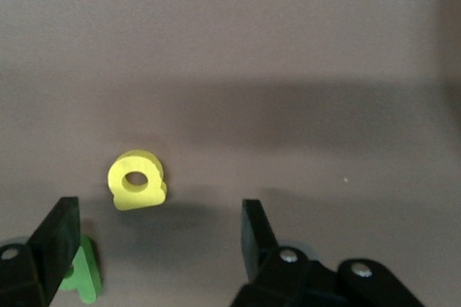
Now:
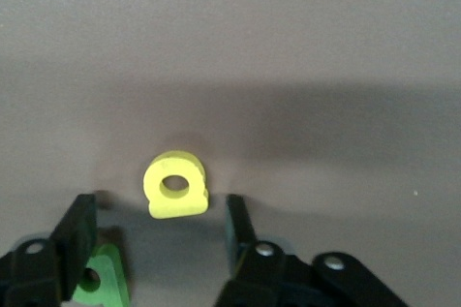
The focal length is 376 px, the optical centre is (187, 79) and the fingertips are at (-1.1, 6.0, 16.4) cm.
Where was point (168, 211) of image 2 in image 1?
[131, 203]
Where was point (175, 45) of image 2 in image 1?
[132, 57]
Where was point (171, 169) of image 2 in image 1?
[133, 167]
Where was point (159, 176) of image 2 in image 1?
[122, 173]
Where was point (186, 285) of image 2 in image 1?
[152, 269]
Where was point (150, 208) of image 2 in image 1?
[114, 201]
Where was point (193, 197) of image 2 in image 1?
[151, 190]
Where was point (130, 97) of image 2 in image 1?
[94, 103]
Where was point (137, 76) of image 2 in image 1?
[99, 84]
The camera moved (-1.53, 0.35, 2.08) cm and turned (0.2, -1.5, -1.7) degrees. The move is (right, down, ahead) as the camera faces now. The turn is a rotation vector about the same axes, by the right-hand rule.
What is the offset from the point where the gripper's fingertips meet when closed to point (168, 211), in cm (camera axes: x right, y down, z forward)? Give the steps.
Same point in image 1: (131, 203)
Lens distortion: small
With the camera's turn undone = (131, 203) rotated by (-0.2, 1.5, 1.7) degrees = (137, 202)
Disparity in x = 137 − 168 = -31 px
Pixels from centre = 137 − 187 = -50 px
Depth = (focal length × move right − pixels from centre × move ahead) ÷ disparity = (376 × (-1.53) − (-50) × 2.08) ÷ (-31) = (-575.28 − (-104)) ÷ (-31) = -471.28 ÷ (-31) = 15.2 cm
Right of the camera = (x − centre x) × depth ÷ focal length = (168 − 187) × 15.2 ÷ 376 = -0.8 cm
Down from the camera = (y − centre y) × depth ÷ focal length = (211 − 79) × 15.2 ÷ 376 = 5.3 cm
From the fingertips = (right, down, depth) − fingertips = (-0.8, 5.3, 15.2) − (-1.1, 6.0, 16.4) = (0.3, -0.7, -1.2) cm
Between the fingers? yes
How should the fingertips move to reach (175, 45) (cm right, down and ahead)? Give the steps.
Same point in image 1: (132, 57)
Lens distortion: small
With the camera's turn undone = (132, 57) rotated by (-0.2, 1.5, 1.7) degrees = (143, 57)
Disparity in x = 143 − 175 = -32 px
Pixels from centre = 143 − 187 = -44 px
Depth = (focal length × move right − pixels from centre × move ahead) ÷ disparity = (376 × (-1.53) − (-44) × 2.08) ÷ (-32) = (-575.28 − (-91.52)) ÷ (-32) = -483.76 ÷ (-32) = 15.1 cm
Right of the camera = (x − centre x) × depth ÷ focal length = (175 − 187) × 15.1 ÷ 376 = -0.5 cm
Down from the camera = (y − centre y) × depth ÷ focal length = (45 − 79) × 15.1 ÷ 376 = -1.4 cm
From the fingertips = (right, down, depth) − fingertips = (-0.5, -1.4, 15.1) − (-1.1, 6.0, 16.4) = (0.6, -7.4, -1.3) cm
Between the fingers? no
